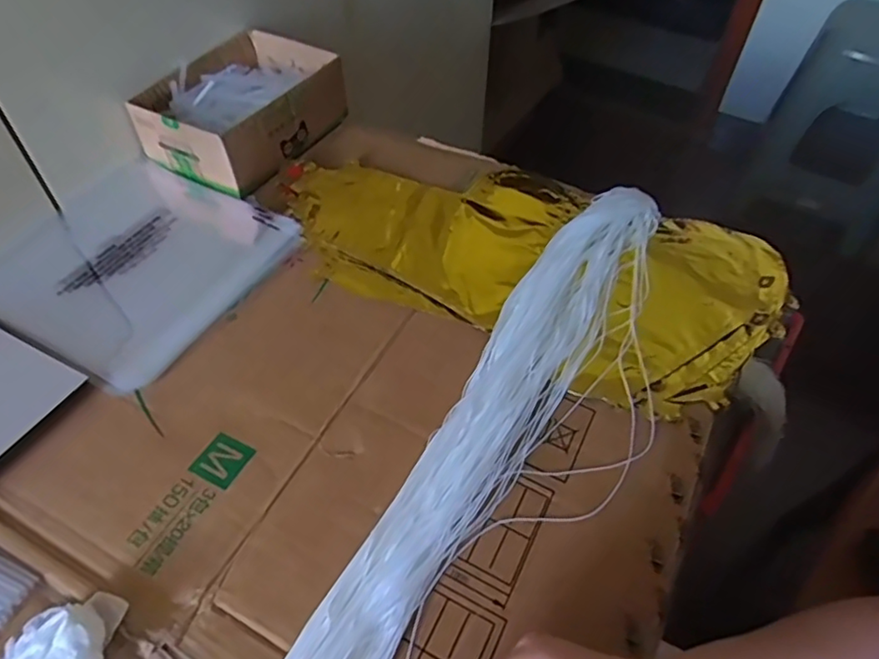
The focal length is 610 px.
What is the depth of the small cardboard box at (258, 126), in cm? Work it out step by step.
Edge pixels: (159, 164), (332, 53)
True size ~ 21.3 cm
Apparent size = sqrt((332 - 159)**2 + (164 - 53)**2) = 206 px
Distance from the camera = focal length * true size / apparent size = 610 * 21.3 / 206 = 63.1 cm
